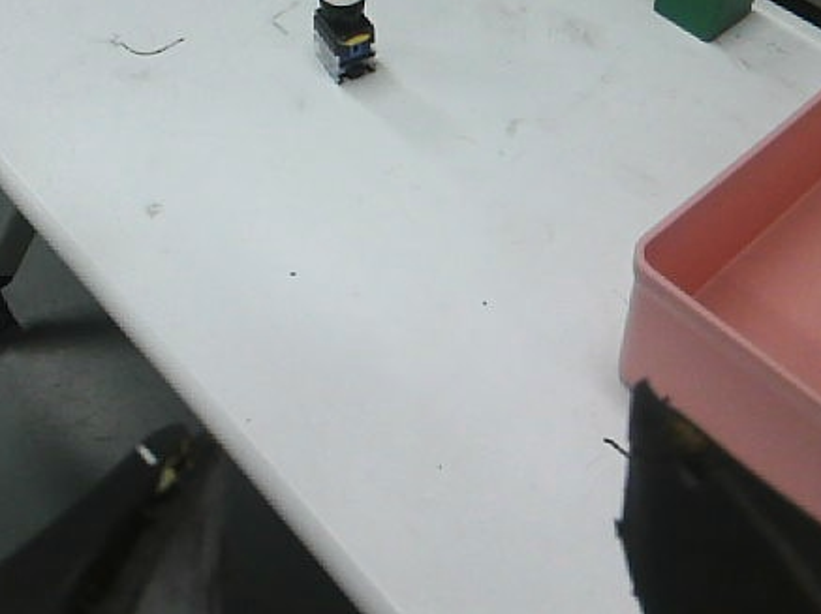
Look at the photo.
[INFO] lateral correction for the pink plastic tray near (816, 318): right
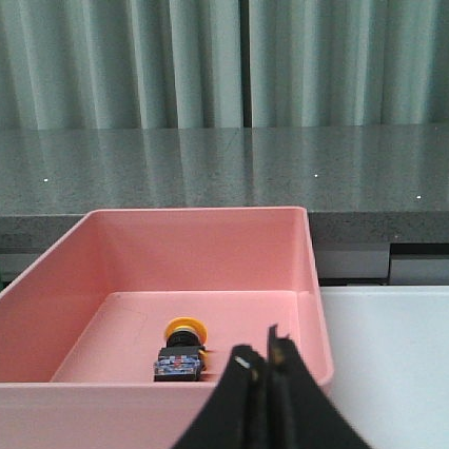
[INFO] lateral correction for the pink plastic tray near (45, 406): left
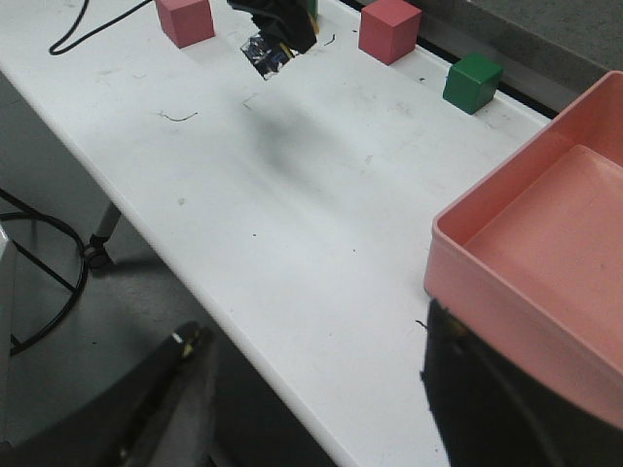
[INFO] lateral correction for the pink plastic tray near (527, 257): right
